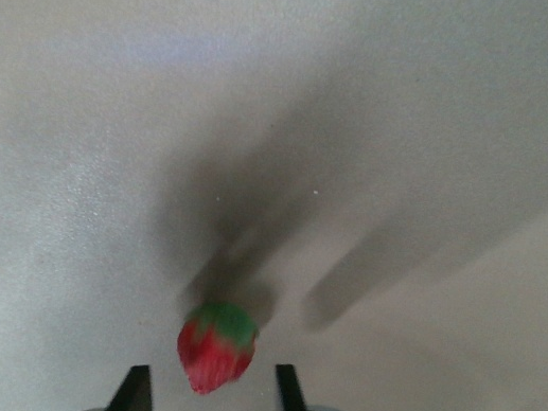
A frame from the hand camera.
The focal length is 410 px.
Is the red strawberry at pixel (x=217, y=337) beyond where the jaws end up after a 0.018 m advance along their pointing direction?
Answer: No
